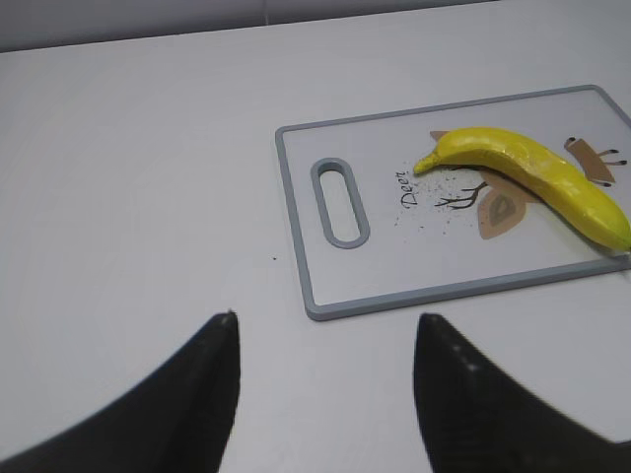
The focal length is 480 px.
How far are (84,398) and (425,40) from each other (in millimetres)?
507

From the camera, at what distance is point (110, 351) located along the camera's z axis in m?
0.35

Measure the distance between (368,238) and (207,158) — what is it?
179mm

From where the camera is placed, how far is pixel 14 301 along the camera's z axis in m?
0.37

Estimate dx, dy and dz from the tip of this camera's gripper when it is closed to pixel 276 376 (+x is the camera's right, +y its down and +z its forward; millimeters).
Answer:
(-30, 72, 213)

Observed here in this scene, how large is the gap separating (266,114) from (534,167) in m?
0.26

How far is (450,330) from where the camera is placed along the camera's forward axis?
0.351 feet

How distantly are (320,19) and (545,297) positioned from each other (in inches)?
17.86

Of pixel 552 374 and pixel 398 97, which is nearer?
pixel 552 374

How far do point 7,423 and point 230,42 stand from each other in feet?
1.48

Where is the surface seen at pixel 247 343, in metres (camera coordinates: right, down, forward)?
(-0.049, 0.088, 0.349)

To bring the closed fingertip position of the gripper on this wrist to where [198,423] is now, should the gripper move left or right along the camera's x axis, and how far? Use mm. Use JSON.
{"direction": "left", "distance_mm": 24}

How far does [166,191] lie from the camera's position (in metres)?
0.44

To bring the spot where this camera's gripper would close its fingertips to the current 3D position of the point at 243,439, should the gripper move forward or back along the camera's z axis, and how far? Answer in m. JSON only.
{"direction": "forward", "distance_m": 0.189}

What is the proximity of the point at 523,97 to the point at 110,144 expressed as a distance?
420 millimetres

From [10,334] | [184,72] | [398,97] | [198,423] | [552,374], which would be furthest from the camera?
[184,72]

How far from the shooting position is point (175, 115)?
0.51 meters

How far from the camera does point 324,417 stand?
1.039 feet

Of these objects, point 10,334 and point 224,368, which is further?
point 10,334

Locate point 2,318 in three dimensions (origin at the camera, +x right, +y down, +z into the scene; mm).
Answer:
(-233, 73, 365)

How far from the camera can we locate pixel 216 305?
0.37 meters

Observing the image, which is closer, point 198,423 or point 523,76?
point 198,423

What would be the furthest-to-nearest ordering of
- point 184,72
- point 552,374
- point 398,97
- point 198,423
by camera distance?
point 184,72 > point 398,97 > point 552,374 > point 198,423

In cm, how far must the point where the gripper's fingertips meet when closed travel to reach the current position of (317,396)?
22.1

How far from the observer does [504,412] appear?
0.250 feet

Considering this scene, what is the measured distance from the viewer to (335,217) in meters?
0.41

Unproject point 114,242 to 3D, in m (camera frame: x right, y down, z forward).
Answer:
(-0.167, 0.019, 0.406)
